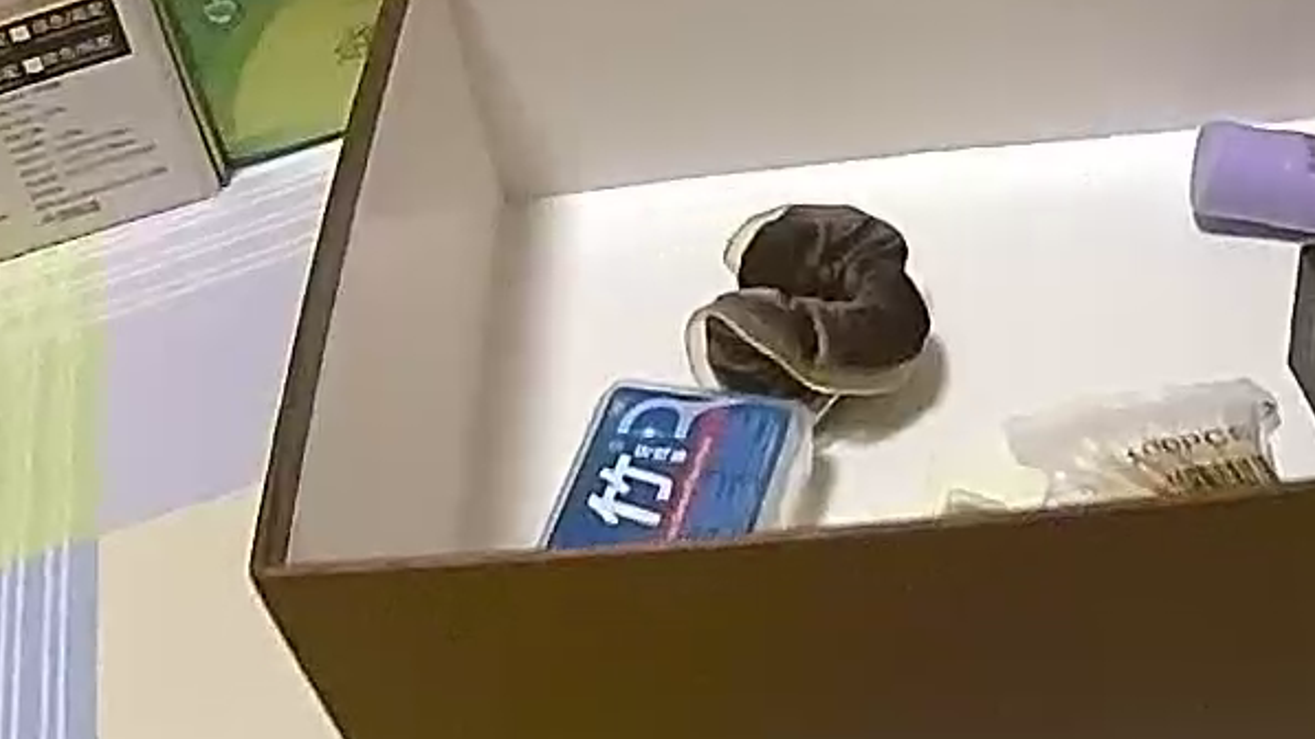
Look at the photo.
> Which would use up less space in a suitcase: the brown storage box at (1122, 658) or the dark scrunchie?
The dark scrunchie
> If someone subtracted the length of the brown storage box at (1122, 658) from the length of the dark scrunchie and got a negative number, did they make an error?
No
> Counting pixel rows from the top of the image, which of the blue-labelled packet at (682, 471) or the dark scrunchie has the higher row index?
The blue-labelled packet
